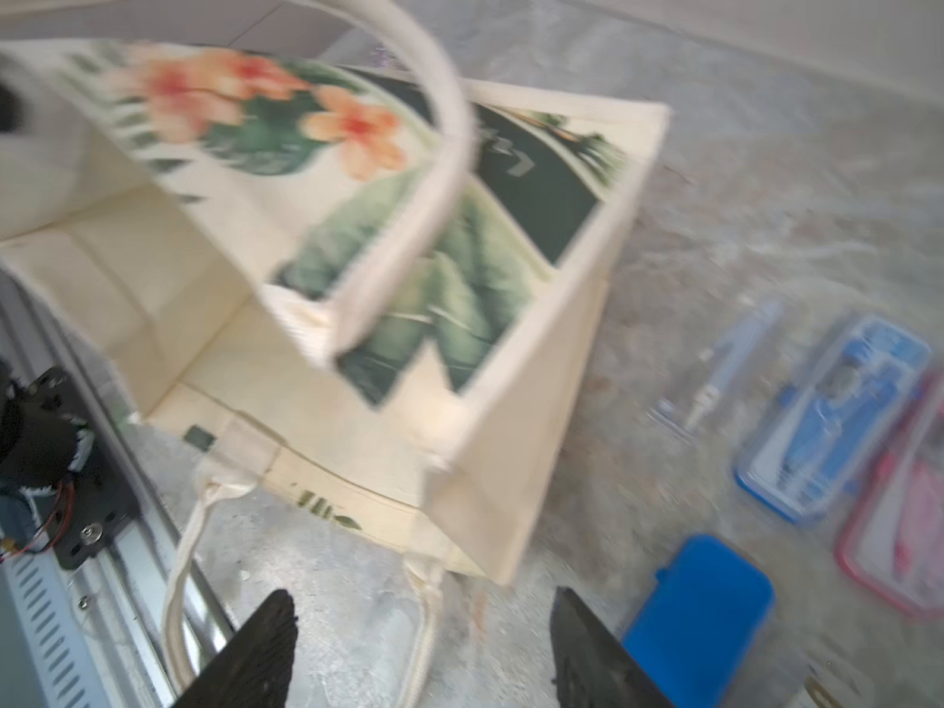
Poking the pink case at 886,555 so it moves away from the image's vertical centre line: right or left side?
left
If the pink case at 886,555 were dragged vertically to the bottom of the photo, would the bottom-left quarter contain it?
no
